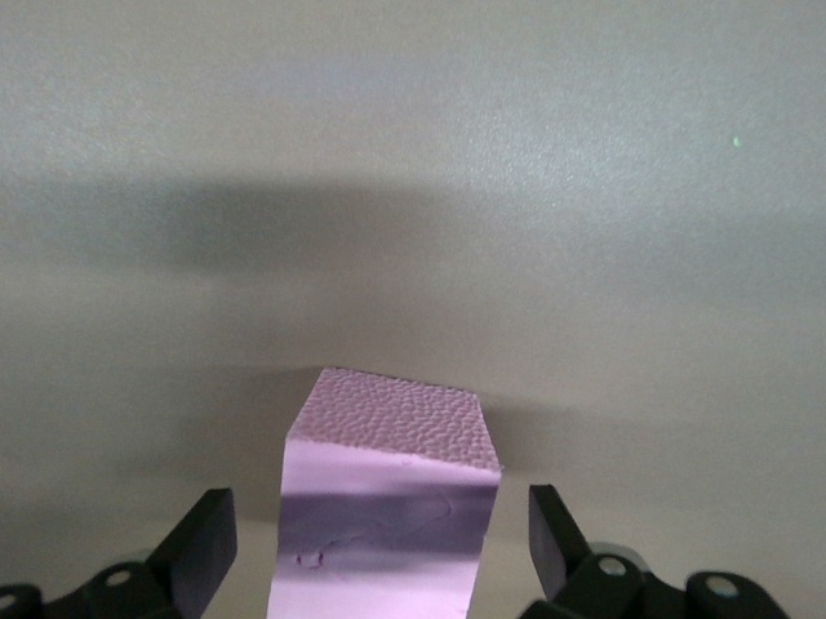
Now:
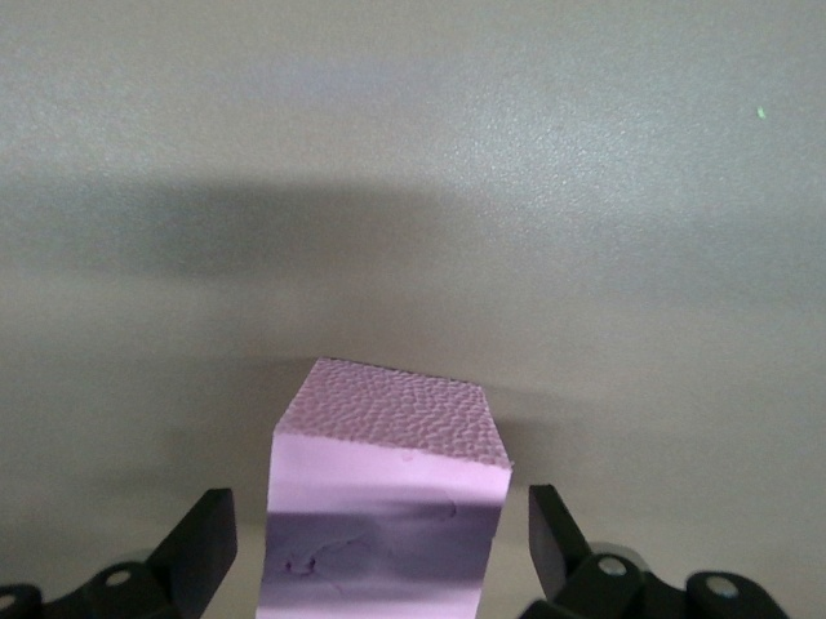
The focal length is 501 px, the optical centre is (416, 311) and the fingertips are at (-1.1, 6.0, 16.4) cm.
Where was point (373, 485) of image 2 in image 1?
[375, 487]
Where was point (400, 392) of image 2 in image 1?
[401, 400]
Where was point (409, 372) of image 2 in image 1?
[409, 380]
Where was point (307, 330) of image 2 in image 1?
[313, 339]
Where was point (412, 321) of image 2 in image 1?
[412, 331]
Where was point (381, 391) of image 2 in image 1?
[383, 399]
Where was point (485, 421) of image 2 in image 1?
[479, 427]
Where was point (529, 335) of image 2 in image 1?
[522, 345]
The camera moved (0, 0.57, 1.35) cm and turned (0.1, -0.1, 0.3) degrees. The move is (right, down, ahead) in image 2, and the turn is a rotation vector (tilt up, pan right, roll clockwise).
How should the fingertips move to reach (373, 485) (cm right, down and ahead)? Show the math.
Same point in image 1: (375, 487)
Lens distortion: small
With the camera's turn undone = (375, 487) rotated by (-0.1, 0.1, -0.3) degrees = (377, 488)
Parallax in x = 377 − 373 = 4 px, too small to triangulate
Estimated depth ≈ 12.4 cm
Right of the camera = (x − centre x) × depth ÷ focal length = (373 − 416) × 12.4 ÷ 501 = -1.1 cm
Down from the camera = (y − centre y) × depth ÷ focal length = (485 − 311) × 12.4 ÷ 501 = 4.3 cm
From the fingertips = (right, down, depth) − fingertips = (-1.1, 4.3, 12.4) − (-1.1, 6.0, 16.4) = (0.0, -1.7, -4.0) cm
Would the fingertips close on that exact spot? no
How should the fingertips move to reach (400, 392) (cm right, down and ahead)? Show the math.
Same point in image 1: (401, 400)
Lens distortion: small
With the camera's turn undone = (401, 400) rotated by (-0.1, 0.1, -0.3) degrees = (402, 401)
Parallax in y = 401 − 392 = 9 px, too small to triangulate
Estimated depth ≈ 15.9 cm
Right of the camera = (x − centre x) × depth ÷ focal length = (400 − 416) × 15.9 ÷ 501 = -0.5 cm
Down from the camera = (y − centre y) × depth ÷ focal length = (392 − 311) × 15.9 ÷ 501 = 2.6 cm
From the fingertips = (right, down, depth) − fingertips = (-0.5, 2.6, 15.9) − (-1.1, 6.0, 16.4) = (0.6, -3.4, -0.5) cm
Would the fingertips close on that exact spot? no
